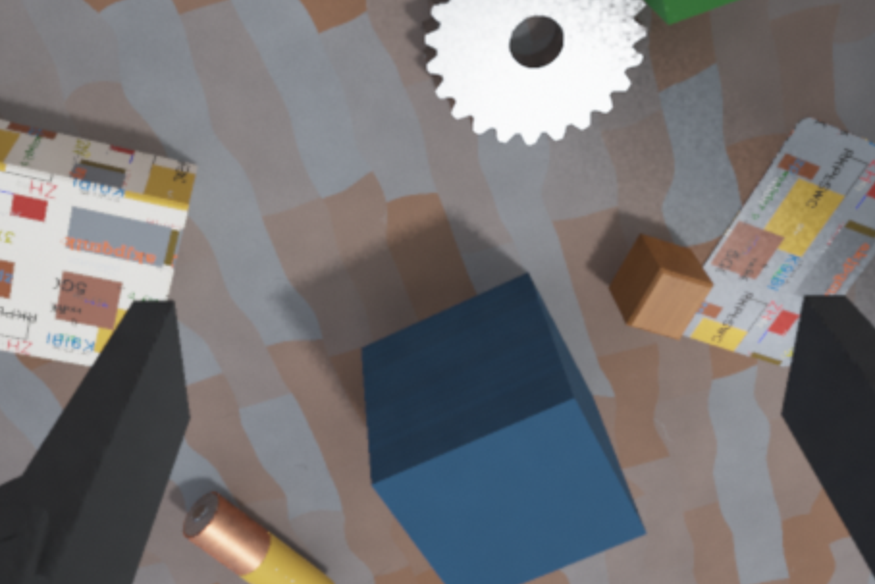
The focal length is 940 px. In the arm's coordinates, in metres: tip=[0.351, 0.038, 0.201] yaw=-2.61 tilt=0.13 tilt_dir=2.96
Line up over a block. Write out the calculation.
Block: at (492, 444)
Spot straight below the gripper: (403, 36)
Gap right in the image: about 0.019 m
Gap up in the image: about -0.097 m
Image right, in the arm's axes = (cos(yaw), sin(yaw)) = (cos(-2.61), sin(-2.61)) = (-0.862, -0.507)
Image up, in the arm's axes = (-sin(yaw), cos(yaw)) = (0.507, -0.862)
Move = gap right * image right + gap up * image up = 0.019 * (-0.862, -0.507) + (-0.097) * (0.507, -0.862) = (-0.066, 0.074) m
New position = tip + move = (0.351, 0.038) + (-0.066, 0.074) = (0.285, 0.112) m
Length of the move = sqrt((-0.066)^2 + 0.074^2) = 0.099 m
Lined up already (within 0.02 m)? 0.099 >= 0.02, so no
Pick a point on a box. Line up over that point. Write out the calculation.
Box: at (10, 232)
Spot straight below the gripper: (403, 36)
Gap right in the image: about -0.110 m
Gap up in the image: about -0.042 m
Image right, in the arm's axes = (cos(yaw), sin(yaw)) = (cos(-2.61), sin(-2.61)) = (-0.862, -0.507)
Image up, in the arm's axes = (-sin(yaw), cos(yaw)) = (0.507, -0.862)
Move = gap right * image right + gap up * image up = -0.110 * (-0.862, -0.507) + (-0.042) * (0.507, -0.862) = (0.074, 0.092) m
New position = tip + move = (0.351, 0.038) + (0.074, 0.092) = (0.425, 0.130) m
Length of the move = sqrt(0.074^2 + 0.092^2) = 0.118 m
Lined up already (within 0.02 m)? 0.118 >= 0.02, so no
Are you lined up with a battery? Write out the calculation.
Battery: at (259, 557)
Spot straight below the gripper: (403, 36)
Gap right in the image: about -0.055 m
Gap up in the image: about -0.189 m
Image right, in the arm's axes = (cos(yaw), sin(yaw)) = (cos(-2.61), sin(-2.61)) = (-0.862, -0.507)
Image up, in the arm's axes = (-sin(yaw), cos(yaw)) = (0.507, -0.862)
Move = gap right * image right + gap up * image up = -0.055 * (-0.862, -0.507) + (-0.189) * (0.507, -0.862) = (-0.048, 0.191) m
New position = tip + move = (0.351, 0.038) + (-0.048, 0.191) = (0.303, 0.229) m
Length of the move = sqrt((-0.048)^2 + 0.191^2) = 0.197 m
Lined up (within 0.02 m)? 0.197 >= 0.02, so no
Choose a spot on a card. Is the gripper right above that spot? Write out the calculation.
Card: at (802, 236)
Spot straight below the gripper: (403, 36)
Gap right in the image: about 0.132 m
Gap up in the image: about -0.074 m
Image right, in the arm's axes = (cos(yaw), sin(yaw)) = (cos(-2.61), sin(-2.61)) = (-0.862, -0.507)
Image up, in the arm's axes = (-sin(yaw), cos(yaw)) = (0.507, -0.862)
Move = gap right * image right + gap up * image up = 0.132 * (-0.862, -0.507) + (-0.074) * (0.507, -0.862) = (-0.151, -0.003) m
New position = tip + move = (0.351, 0.038) + (-0.151, -0.003) = (0.200, 0.035) m
Length of the move = sqrt((-0.151)^2 + (-0.003)^2) = 0.151 m
Lined up (within 0.02 m)? 0.151 >= 0.02, so no
